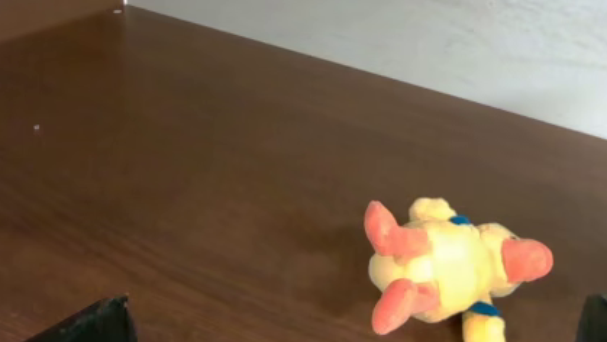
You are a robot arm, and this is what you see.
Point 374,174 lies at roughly 437 mm from the camera.
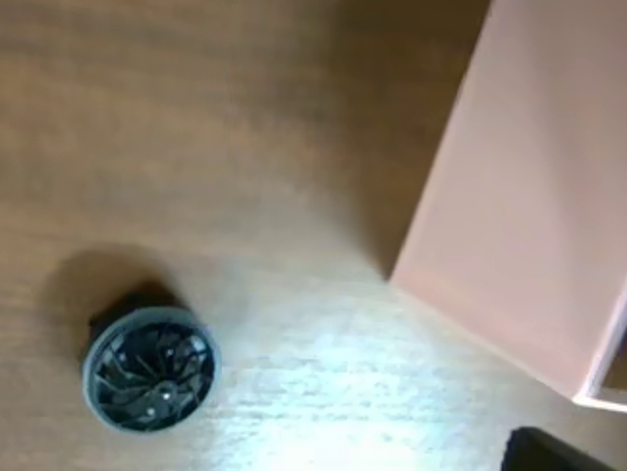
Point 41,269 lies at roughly 215 mm from the camera.
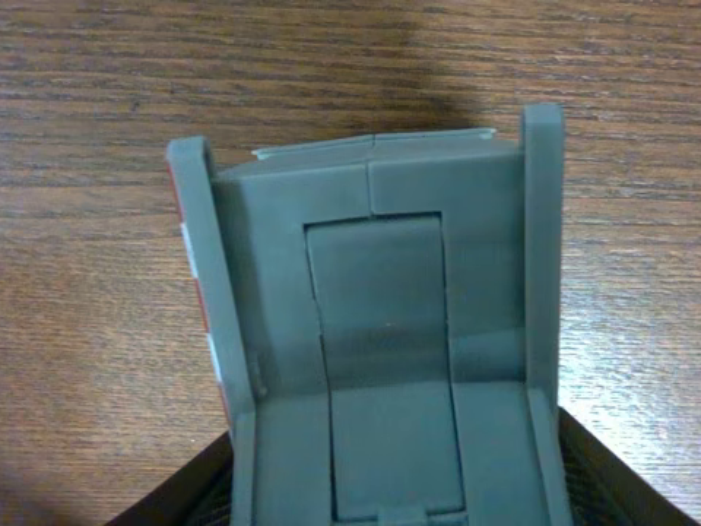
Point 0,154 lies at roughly 125 mm from the camera.
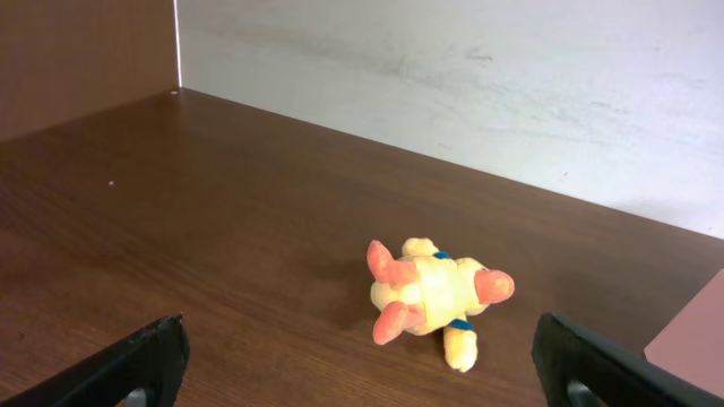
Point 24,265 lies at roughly 300 mm from the camera.
